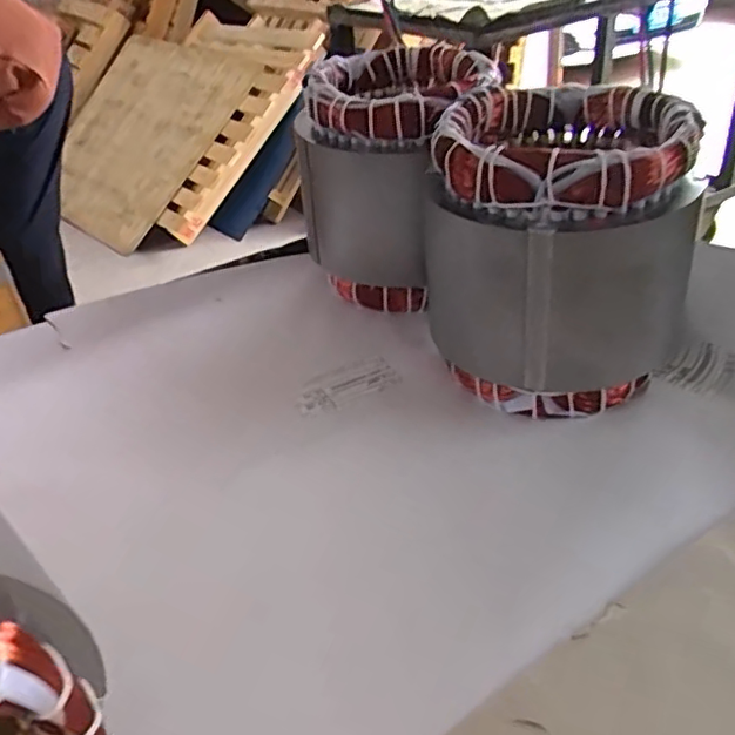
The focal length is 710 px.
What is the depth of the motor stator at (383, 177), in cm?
55.2
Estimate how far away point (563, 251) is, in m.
0.366
